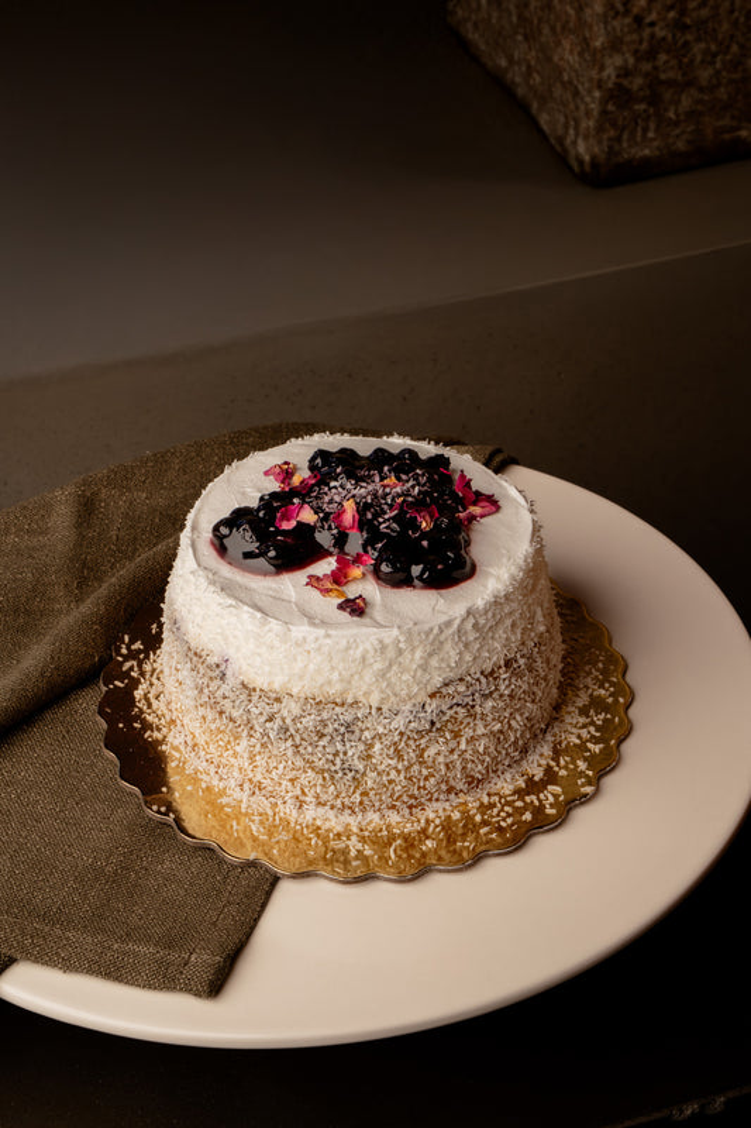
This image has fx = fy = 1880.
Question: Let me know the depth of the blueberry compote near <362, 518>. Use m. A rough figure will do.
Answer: 0.80 m

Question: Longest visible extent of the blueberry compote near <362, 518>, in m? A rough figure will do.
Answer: 0.12 m

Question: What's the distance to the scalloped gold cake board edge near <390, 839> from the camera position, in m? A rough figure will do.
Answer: 0.77 m

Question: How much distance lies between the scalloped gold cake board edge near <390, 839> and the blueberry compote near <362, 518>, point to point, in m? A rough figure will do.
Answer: 0.14 m

